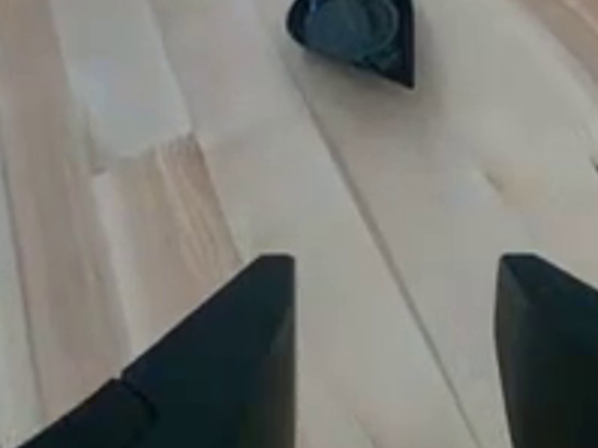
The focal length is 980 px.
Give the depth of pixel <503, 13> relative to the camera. 37.7 cm
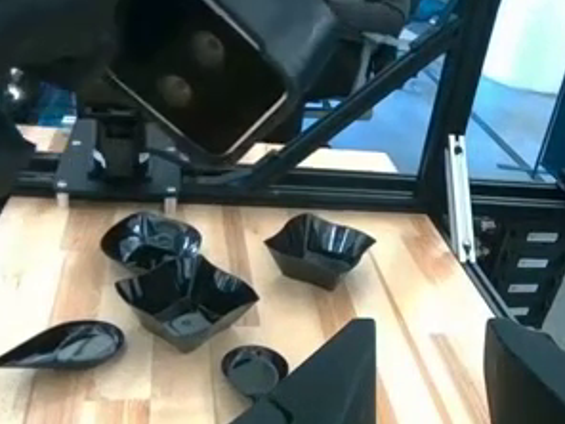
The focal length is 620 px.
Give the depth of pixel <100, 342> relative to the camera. 48.3 cm
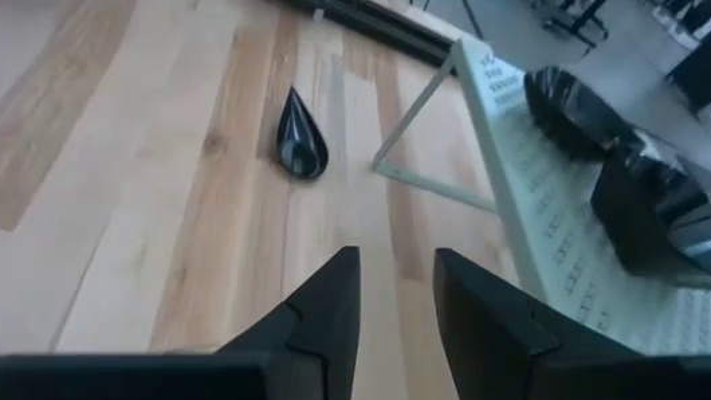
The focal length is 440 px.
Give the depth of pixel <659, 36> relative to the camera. 442.2 cm
